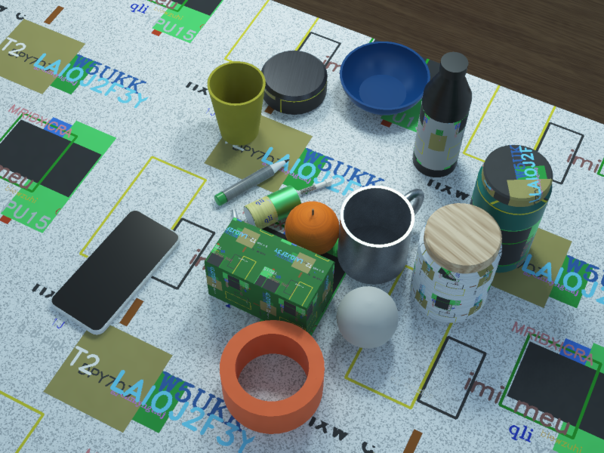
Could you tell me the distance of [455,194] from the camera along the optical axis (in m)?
1.19

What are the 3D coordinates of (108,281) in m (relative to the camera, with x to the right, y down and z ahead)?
(-0.218, 0.063, 1.112)

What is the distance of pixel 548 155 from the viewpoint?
1.23m

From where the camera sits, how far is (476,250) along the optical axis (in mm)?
1007

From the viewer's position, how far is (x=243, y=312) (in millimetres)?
1101

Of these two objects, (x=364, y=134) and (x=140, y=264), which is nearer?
(x=140, y=264)

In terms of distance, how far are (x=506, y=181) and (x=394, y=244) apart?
0.14 metres

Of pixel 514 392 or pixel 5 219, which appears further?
pixel 5 219

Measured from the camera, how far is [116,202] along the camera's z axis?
1181 millimetres

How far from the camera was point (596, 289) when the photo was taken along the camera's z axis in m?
1.12

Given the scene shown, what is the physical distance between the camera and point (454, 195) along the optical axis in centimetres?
119.1

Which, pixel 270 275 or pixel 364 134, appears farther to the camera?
pixel 364 134

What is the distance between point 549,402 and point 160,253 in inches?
18.13

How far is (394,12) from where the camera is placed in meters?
2.64

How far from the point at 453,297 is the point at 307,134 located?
1.032ft

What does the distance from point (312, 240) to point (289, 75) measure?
25.5 centimetres

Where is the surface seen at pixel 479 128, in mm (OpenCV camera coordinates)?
(224, -124, 1248)

